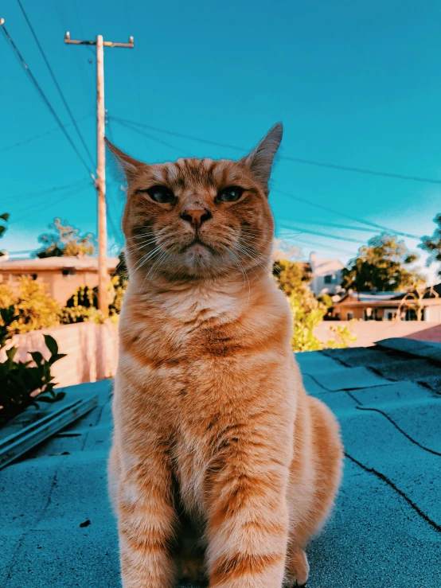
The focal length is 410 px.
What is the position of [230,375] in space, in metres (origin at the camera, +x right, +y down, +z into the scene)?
(0.03, 0.25, 1.21)

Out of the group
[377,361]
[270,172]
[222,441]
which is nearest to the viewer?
[222,441]

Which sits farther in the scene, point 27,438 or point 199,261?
point 27,438

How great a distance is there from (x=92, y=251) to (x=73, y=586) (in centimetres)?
3163

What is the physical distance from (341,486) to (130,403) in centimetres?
120

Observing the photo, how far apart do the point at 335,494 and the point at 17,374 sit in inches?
96.6

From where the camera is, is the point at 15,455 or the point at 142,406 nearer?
the point at 142,406

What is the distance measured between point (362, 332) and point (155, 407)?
12.1 meters

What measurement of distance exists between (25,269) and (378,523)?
20.0 metres

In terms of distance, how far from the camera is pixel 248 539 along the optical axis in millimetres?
1150

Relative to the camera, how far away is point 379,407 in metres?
2.76

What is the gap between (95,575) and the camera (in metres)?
1.40

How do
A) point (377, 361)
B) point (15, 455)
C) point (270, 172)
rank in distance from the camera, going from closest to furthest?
point (270, 172)
point (15, 455)
point (377, 361)

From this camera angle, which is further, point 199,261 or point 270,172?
point 270,172

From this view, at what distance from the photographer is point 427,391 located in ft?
9.97

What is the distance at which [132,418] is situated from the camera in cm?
125

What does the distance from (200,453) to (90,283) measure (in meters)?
20.1

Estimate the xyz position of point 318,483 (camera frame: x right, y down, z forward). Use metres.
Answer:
(0.37, 0.72, 1.54)

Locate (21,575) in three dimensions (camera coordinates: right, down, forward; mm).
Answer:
(-685, 969, 1395)

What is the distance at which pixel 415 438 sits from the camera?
2.34m

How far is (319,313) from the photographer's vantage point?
311 inches

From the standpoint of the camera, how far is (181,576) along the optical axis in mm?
1396

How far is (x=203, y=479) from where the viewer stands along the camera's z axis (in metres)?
1.22
